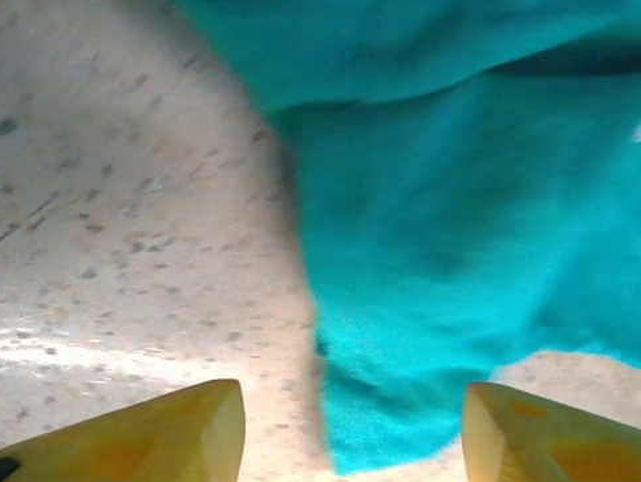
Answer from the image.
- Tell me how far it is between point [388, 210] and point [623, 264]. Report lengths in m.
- 0.194 m
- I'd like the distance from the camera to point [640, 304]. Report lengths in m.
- 0.282 m
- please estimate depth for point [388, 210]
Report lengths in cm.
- 12.3 cm
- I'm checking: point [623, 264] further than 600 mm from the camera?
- no
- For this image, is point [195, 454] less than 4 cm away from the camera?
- no
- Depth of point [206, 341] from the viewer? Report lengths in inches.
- 5.7 in
